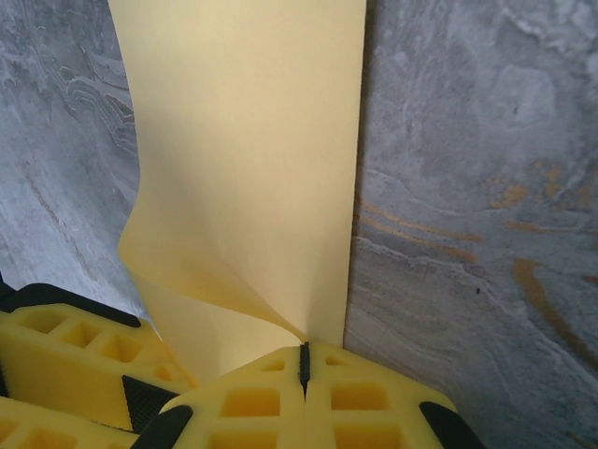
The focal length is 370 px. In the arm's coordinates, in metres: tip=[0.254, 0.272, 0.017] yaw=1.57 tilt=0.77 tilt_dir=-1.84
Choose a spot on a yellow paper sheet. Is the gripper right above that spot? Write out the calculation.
Yellow paper sheet: pixel (244, 86)
Where the gripper would land: (314, 356)
Gap right in the image ≈ -0.018 m
Gap up in the image ≈ 0.068 m
Image right, in the arm's axes = (cos(yaw), sin(yaw)) = (cos(1.57), sin(1.57)) = (0.001, 1.000)
Image up, in the arm's axes = (-sin(yaw), cos(yaw)) = (-1.000, 0.001)
Move = gap right * image right + gap up * image up = -0.018 * (0.001, 1.000) + 0.068 * (-1.000, 0.001) = (-0.068, -0.018) m
New position = tip + move = (0.254, 0.272) + (-0.068, -0.018) = (0.186, 0.254) m
Distance to move = sqrt((-0.068)^2 + (-0.018)^2) = 0.070 m
Lined up (within 0.02 m)? 0.070 >= 0.02, so no
